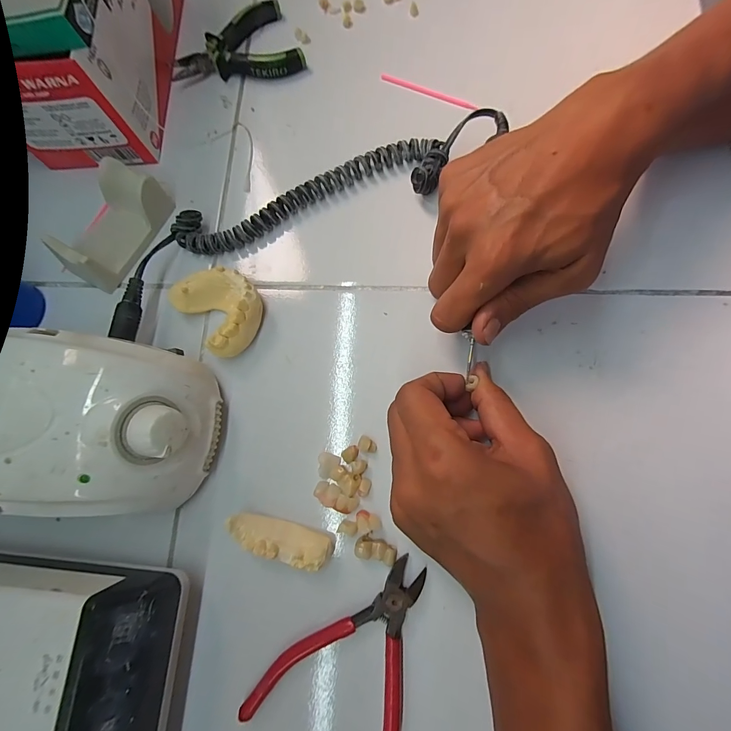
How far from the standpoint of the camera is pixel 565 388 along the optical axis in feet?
0.814

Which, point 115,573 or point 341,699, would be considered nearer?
point 115,573

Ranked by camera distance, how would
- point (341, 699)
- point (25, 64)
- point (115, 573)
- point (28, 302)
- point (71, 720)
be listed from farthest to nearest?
point (341, 699) → point (28, 302) → point (25, 64) → point (115, 573) → point (71, 720)

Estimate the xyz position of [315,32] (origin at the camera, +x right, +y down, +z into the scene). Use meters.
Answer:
(-0.046, -0.306, 0.329)

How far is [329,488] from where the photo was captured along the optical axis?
0.238 metres

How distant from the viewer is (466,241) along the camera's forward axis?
20.4cm

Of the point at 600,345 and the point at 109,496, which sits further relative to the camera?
the point at 600,345

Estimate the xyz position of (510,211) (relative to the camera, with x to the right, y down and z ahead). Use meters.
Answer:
(0.077, -0.082, 0.190)

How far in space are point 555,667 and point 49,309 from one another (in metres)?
0.402

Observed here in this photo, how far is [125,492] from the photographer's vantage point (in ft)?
0.648

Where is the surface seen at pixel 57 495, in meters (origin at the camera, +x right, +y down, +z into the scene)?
(-0.157, 0.066, 0.182)

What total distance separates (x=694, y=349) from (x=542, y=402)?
0.110 m

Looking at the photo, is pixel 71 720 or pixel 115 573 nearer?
pixel 71 720

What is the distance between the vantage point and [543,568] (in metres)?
0.163

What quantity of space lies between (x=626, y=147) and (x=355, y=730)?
60.9cm

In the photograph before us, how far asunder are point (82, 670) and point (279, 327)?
0.697ft

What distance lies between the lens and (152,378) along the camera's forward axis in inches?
8.24

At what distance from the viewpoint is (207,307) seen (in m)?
0.269

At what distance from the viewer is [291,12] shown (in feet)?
1.089

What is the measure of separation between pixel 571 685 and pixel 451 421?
0.123 meters

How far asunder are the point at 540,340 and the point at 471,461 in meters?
0.133

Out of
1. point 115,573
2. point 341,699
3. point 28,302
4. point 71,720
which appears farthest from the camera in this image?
point 341,699

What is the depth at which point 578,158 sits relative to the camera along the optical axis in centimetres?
18.4
